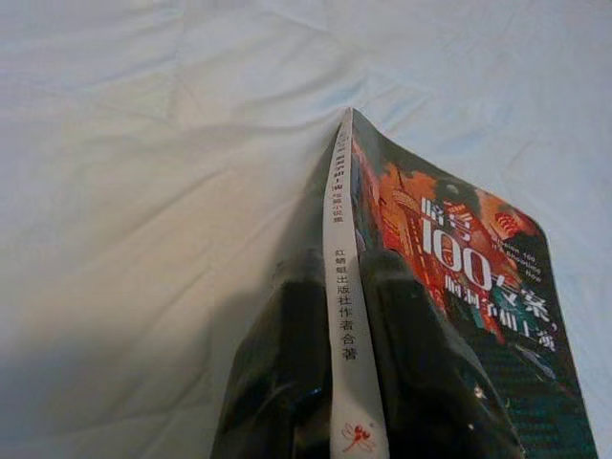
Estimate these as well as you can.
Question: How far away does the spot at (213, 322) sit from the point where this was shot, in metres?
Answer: Depth: 0.126 metres.

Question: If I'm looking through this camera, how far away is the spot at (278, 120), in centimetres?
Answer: The spot at (278, 120) sits about 17.8 centimetres away.

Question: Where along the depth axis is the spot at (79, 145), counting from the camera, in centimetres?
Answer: About 13.2 centimetres.

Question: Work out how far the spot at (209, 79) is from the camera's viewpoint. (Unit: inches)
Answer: Estimated at 6.7 inches.

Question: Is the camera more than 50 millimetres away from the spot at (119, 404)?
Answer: Yes

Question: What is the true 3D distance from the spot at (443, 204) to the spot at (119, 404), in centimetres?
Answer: I'd say 16.3 centimetres.

